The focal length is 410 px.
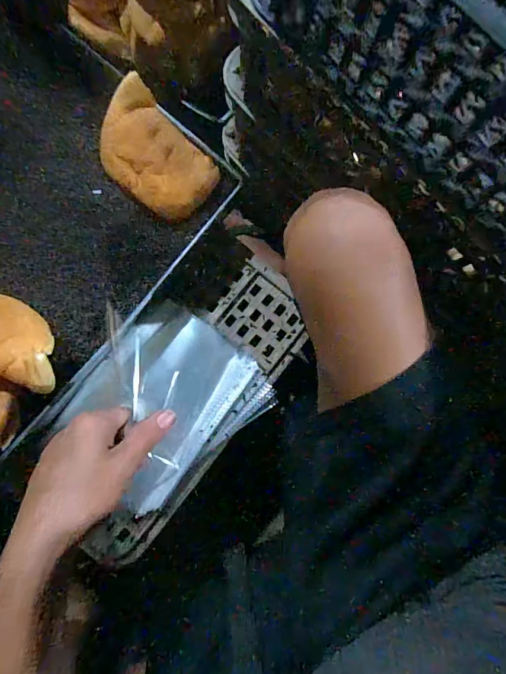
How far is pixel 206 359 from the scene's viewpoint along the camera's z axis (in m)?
0.511

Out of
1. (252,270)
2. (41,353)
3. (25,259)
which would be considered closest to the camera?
(41,353)

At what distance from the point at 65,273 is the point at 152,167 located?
0.156 meters

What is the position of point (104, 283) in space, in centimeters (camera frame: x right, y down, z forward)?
(-17.4, -6.3, 47.7)

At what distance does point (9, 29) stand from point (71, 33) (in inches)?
3.18

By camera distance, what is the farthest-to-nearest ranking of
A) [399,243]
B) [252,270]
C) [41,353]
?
[252,270]
[41,353]
[399,243]

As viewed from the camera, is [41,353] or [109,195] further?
[109,195]

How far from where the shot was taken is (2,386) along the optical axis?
0.411 m

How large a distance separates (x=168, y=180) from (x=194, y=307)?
0.497ft

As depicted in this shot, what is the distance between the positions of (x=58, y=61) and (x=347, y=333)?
0.562 meters

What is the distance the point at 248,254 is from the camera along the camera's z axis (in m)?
0.532

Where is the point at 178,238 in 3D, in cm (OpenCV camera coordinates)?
(-8.9, -11.7, 48.3)

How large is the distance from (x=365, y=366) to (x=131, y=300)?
0.958 ft

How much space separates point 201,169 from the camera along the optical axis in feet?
1.524

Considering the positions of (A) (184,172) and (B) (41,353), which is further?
(A) (184,172)

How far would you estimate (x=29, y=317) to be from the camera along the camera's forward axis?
40.2 centimetres

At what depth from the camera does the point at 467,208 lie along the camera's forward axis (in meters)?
0.380

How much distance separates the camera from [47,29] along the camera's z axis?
543 millimetres

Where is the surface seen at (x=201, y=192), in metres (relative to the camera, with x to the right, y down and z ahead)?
(-0.060, -0.169, 0.473)

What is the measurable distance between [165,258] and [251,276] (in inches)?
4.50

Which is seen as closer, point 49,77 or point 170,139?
point 170,139

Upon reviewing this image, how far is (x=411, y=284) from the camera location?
1.027 feet

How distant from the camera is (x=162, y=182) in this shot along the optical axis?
18.43 inches
